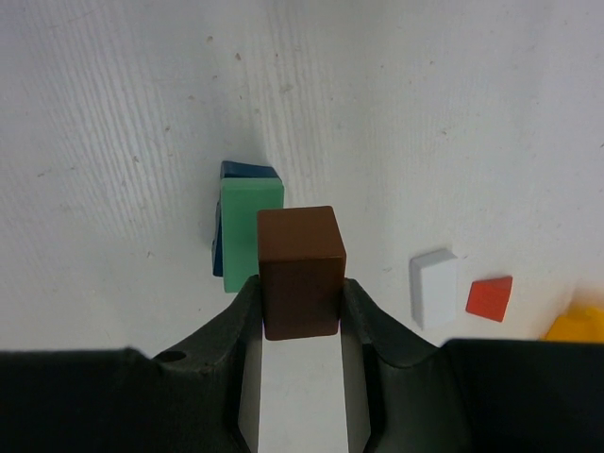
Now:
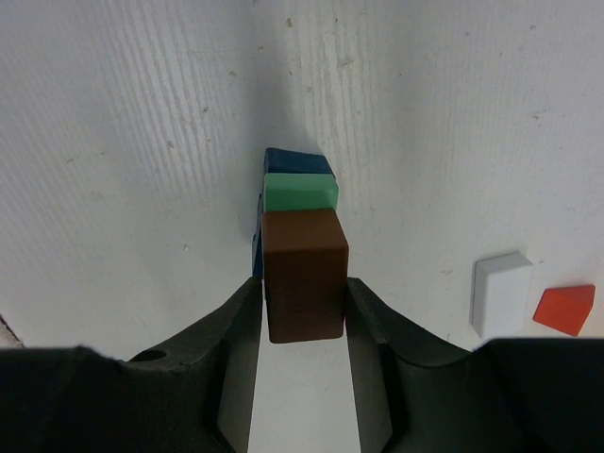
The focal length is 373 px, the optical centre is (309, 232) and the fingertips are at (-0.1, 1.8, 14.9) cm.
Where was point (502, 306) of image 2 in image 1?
[436, 297]
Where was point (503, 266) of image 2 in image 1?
[434, 262]
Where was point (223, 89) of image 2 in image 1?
[183, 110]
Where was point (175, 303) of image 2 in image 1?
[138, 310]
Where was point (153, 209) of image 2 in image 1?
[119, 218]
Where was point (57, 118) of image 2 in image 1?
[29, 136]
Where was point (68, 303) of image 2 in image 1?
[31, 315]
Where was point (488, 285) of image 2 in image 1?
[422, 280]
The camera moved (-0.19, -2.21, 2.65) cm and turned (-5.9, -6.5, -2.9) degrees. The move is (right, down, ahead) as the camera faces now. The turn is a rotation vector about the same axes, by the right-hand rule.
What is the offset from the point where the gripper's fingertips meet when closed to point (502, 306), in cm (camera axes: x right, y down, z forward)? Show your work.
In image 1: (436, 297)
Lens distortion: small
With the camera's turn undone = (436, 297) rotated by (5.9, 6.5, 2.9) degrees = (481, 268)
Parallax in y = 268 − 306 = -38 px
Pixels from centre = 268 − 232 = 36 px
Depth = (focal length × move down − pixels from centre × move ahead) / parallax = (373 × (-2.21) − 36 × 2.65) / (-38) = (-824.33 − 95.4) / (-38) = -919.73 / (-38) = 24.2 cm
Right of the camera ≈ 12.7 cm
Down from the camera ≈ 4.8 cm
From the fingertips = (right, down, depth) − fingertips = (12.7, 4.8, 24.2) − (-0.1, 1.8, 14.9) = (12.8, 3.0, 9.3) cm
Between the fingers? no
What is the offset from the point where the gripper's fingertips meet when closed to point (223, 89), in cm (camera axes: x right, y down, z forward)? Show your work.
In image 1: (183, 110)
Lens distortion: small
With the camera's turn undone = (183, 110) rotated by (5.9, 6.5, 2.9) degrees = (232, 65)
Parallax in y = 65 − 89 = -24 px
Pixels from centre = 65 − 232 = -167 px
Depth = (focal length × move down − pixels from centre × move ahead) / parallax = (373 × (-2.21) − (-167) × 2.65) / (-24) = (-824.33 − (-442.55)) / (-24) = -381.78 / (-24) = 15.9 cm
Right of the camera = (x − centre x) × depth / focal length = (223 − 309) × 15.9 / 373 = -3.7 cm
Down from the camera = (y − centre y) × depth / focal length = (89 − 232) × 15.9 / 373 = -6.1 cm
From the fingertips = (right, down, depth) − fingertips = (-3.7, -6.1, 15.9) − (-0.1, 1.8, 14.9) = (-3.6, -7.9, 1.0) cm
Between the fingers? no
